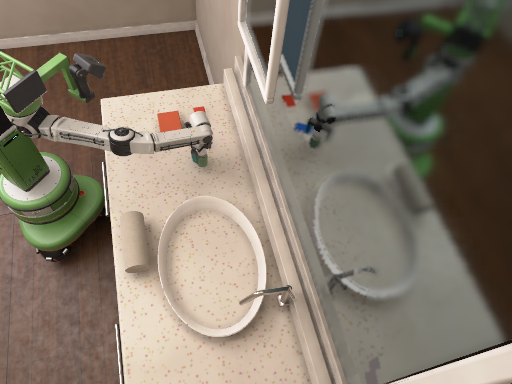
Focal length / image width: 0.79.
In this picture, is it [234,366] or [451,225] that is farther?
[234,366]

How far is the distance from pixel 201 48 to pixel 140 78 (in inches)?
23.74

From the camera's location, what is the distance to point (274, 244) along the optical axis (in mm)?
1742

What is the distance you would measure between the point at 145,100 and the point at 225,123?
0.453 meters

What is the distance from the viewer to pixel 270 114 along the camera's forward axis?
1.729 m

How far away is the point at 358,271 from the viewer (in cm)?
111.5

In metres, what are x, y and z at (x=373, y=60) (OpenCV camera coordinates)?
(0.243, -0.272, 0.847)

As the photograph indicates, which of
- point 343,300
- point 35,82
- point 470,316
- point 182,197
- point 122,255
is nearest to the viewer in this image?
point 470,316

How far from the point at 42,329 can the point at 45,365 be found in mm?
208

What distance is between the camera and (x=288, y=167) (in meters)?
1.604

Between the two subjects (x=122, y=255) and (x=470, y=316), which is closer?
(x=470, y=316)

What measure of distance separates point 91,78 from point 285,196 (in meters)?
2.505

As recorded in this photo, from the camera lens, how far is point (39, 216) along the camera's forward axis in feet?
7.746

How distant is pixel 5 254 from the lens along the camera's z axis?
2.625 meters

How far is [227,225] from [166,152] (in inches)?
19.79

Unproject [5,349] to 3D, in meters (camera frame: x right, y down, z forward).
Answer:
(-1.430, 0.899, 2.339)

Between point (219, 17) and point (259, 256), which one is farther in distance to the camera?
point (219, 17)

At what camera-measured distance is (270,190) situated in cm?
184.2

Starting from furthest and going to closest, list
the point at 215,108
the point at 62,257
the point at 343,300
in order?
the point at 62,257 > the point at 215,108 > the point at 343,300

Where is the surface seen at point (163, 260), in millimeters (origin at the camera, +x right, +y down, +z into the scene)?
(-387, 286, 1713)

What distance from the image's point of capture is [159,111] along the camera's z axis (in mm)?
2163

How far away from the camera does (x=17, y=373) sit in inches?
89.79

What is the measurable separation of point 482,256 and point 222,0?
225.1 centimetres
